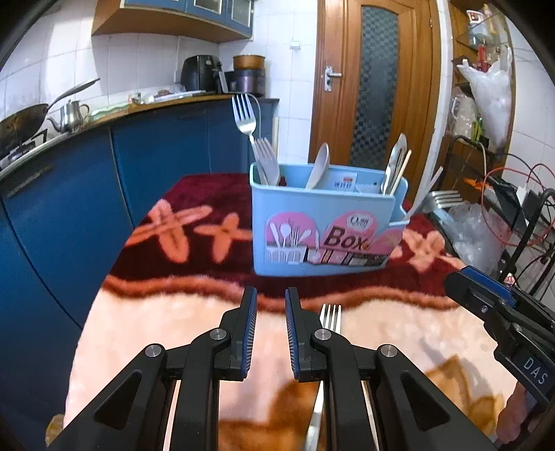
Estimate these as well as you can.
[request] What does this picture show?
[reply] A kitchen with blue cabinets, where a light blue box of cutlery sits on a surface covered with a patterned cloth, with black gripper parts in the foreground.
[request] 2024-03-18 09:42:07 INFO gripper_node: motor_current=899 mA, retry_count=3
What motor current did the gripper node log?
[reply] The gripper node logged a motor current of 899 mA.
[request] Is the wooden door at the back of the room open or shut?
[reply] The wooden door is shut.
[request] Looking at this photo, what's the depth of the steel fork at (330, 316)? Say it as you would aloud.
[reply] twenty centimetres
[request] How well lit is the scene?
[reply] Brightly and evenly lit
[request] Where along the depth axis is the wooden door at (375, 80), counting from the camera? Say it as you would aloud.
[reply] ninety-seven centimetres
